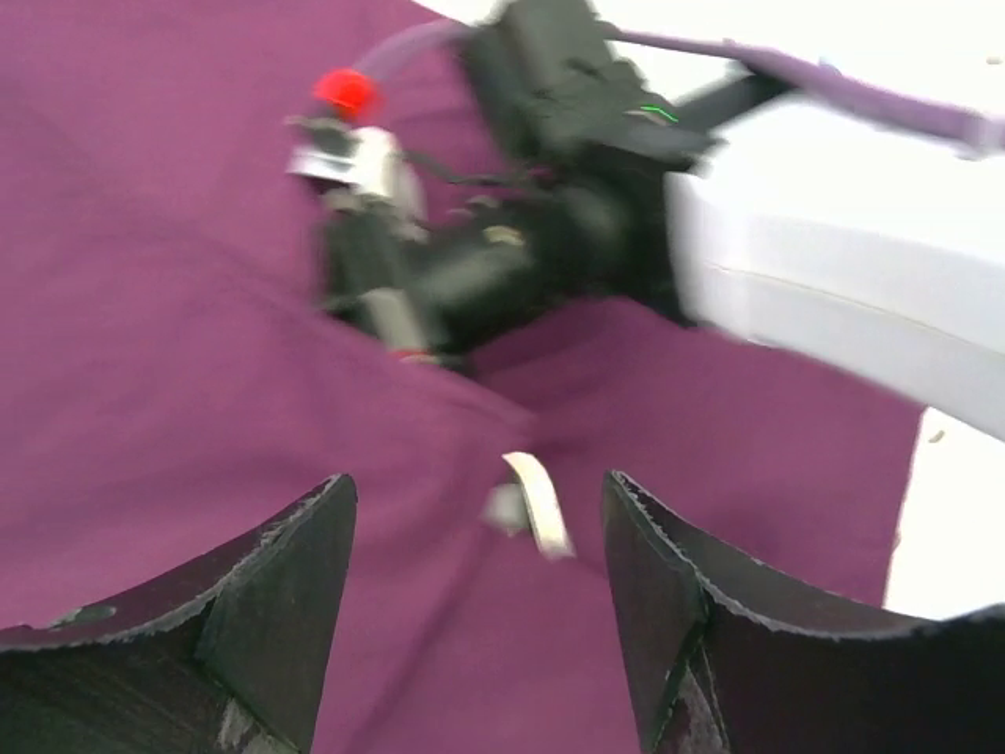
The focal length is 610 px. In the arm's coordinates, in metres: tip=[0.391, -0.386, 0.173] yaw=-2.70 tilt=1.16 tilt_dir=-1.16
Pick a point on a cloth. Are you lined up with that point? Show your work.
Cloth: pixel (179, 393)
Spot straight below the gripper: (469, 524)
Error right in the image ~ -0.143 m
Error up in the image ~ 0.065 m
Image right, in the arm's axes = (cos(yaw), sin(yaw)) = (cos(-2.70), sin(-2.70)) = (-0.904, -0.427)
Image up, in the arm's axes = (-sin(yaw), cos(yaw)) = (0.427, -0.904)
Move = error right * image right + error up * image up = -0.143 * (-0.904, -0.427) + 0.065 * (0.427, -0.904) = (0.157, 0.002) m
Target = tip + move = (0.391, -0.386) + (0.157, 0.002) = (0.548, -0.384) m
Distance to move = sqrt(0.157**2 + 0.002**2) = 0.157 m
Lined up (within 0.02 m)? 0.157 >= 0.02, so no
